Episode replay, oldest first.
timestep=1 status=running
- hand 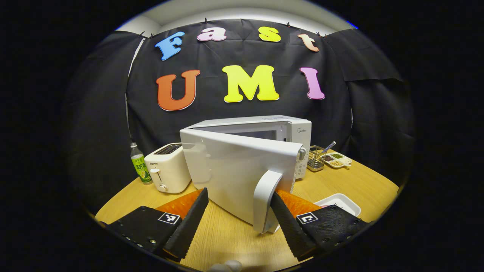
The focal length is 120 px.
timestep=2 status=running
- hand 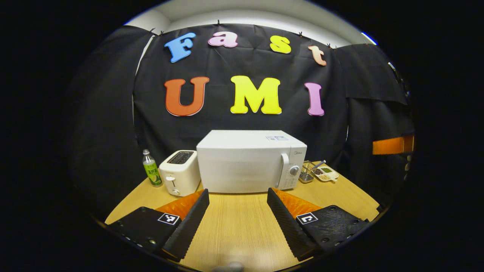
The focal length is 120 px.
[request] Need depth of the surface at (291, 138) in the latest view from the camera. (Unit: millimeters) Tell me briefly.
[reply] Close to 459 millimeters.
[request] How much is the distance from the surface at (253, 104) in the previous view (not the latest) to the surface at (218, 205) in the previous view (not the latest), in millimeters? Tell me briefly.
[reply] My estimate is 608 millimeters.
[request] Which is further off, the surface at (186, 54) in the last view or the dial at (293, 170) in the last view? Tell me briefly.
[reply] My answer is the surface at (186, 54) in the last view.
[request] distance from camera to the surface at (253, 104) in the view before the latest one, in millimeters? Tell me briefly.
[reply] The surface at (253, 104) in the view before the latest one sits about 685 millimeters away.
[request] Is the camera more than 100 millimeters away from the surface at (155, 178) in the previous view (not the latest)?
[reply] Yep.
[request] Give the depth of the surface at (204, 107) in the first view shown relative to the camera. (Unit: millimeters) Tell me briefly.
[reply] The surface at (204, 107) in the first view shown sits about 649 millimeters away.
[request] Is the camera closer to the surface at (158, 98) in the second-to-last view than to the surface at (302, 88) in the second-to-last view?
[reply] Yep.
